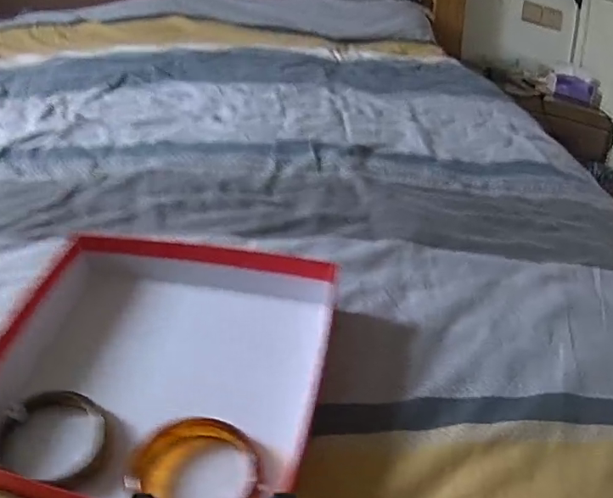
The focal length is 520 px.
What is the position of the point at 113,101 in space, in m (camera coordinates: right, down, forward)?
(-0.328, -0.278, 0.868)

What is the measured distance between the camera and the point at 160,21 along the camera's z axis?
136.7cm

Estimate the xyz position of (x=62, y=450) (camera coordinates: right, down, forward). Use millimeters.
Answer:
(-144, 117, 268)

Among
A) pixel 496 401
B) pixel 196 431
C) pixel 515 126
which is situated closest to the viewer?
pixel 196 431

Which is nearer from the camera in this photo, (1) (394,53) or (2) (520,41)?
(1) (394,53)

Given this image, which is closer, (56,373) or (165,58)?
(56,373)

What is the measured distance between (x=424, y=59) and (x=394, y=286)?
3.433 ft

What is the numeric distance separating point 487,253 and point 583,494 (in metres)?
0.259

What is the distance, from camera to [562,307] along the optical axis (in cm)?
41.4

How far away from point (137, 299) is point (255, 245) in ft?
0.382

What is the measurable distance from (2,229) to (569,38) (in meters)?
2.073

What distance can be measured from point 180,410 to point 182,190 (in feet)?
0.998

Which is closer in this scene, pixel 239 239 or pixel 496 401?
pixel 496 401

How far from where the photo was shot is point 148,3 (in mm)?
1442

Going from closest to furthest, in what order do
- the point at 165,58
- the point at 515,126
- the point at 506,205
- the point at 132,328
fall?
the point at 132,328 → the point at 506,205 → the point at 515,126 → the point at 165,58

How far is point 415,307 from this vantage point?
0.395 meters

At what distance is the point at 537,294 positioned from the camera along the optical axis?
0.427m

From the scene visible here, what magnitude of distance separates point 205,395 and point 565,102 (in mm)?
1732

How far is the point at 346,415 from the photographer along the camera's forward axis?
0.996ft

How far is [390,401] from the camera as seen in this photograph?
1.031ft

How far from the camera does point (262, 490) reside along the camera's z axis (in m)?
0.257

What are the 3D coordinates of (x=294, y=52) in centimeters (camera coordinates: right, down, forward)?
(-1.3, -49.6, 124.5)

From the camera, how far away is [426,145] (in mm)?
730
